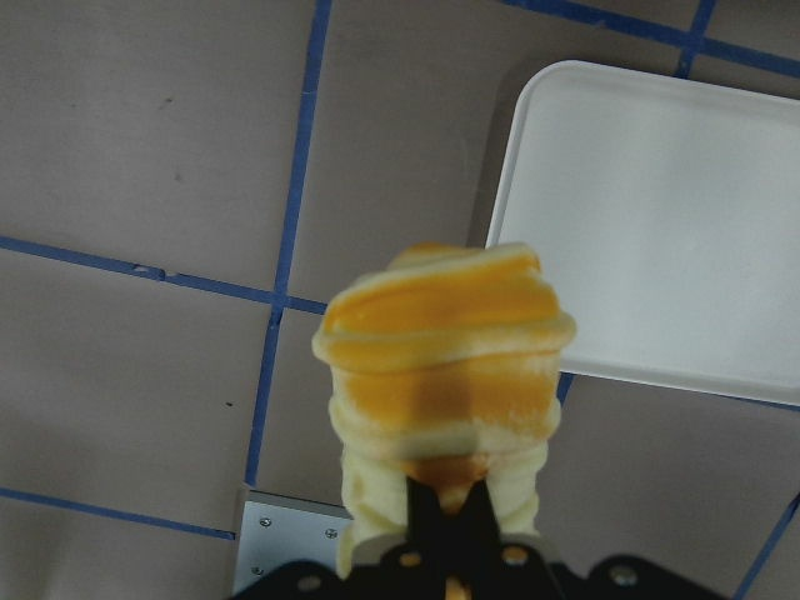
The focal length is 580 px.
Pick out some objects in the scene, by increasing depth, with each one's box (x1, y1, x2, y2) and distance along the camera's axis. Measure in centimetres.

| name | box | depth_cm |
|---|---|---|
| white plastic tray | [488, 61, 800, 404] | 41.5 |
| silver metal plate | [234, 491, 351, 594] | 52.7 |

